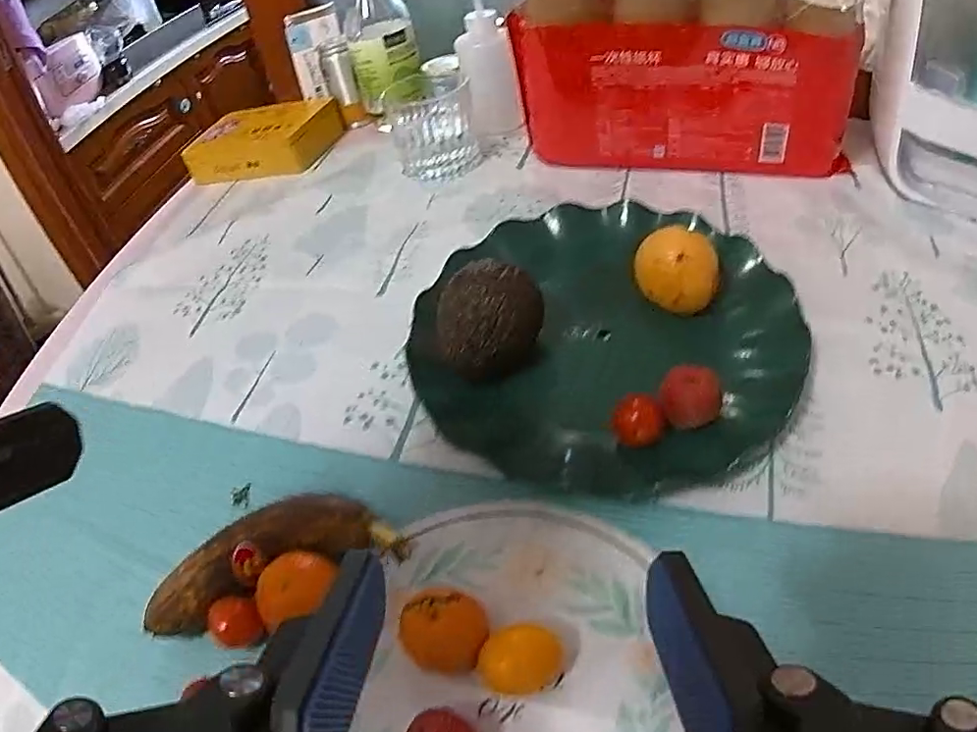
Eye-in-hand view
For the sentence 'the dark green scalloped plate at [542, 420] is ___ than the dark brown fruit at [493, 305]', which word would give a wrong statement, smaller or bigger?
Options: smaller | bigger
smaller
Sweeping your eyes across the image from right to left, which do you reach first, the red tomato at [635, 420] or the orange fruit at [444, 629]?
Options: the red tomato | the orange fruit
the red tomato
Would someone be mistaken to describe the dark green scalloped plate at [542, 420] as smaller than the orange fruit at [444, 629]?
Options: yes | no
yes
